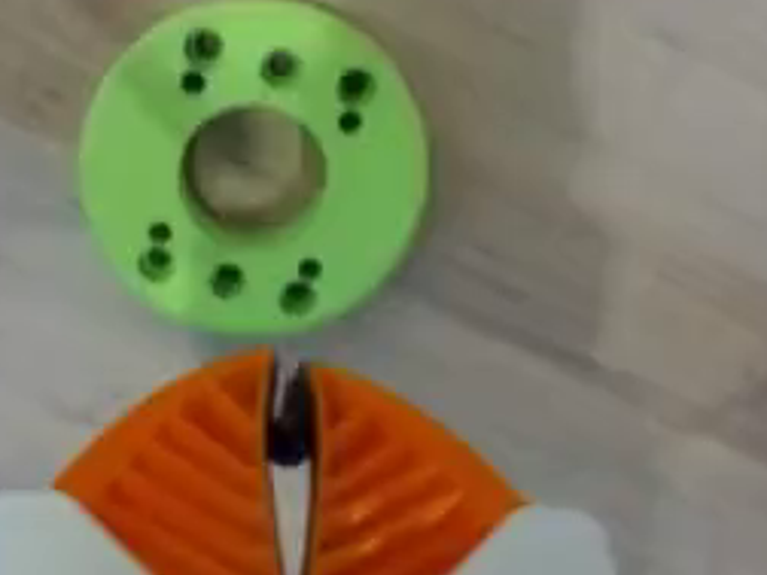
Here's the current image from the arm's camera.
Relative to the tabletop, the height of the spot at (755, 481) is 0.0 cm.
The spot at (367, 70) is 1.8 cm above the tabletop.
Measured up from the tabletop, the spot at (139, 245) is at 1.9 cm.
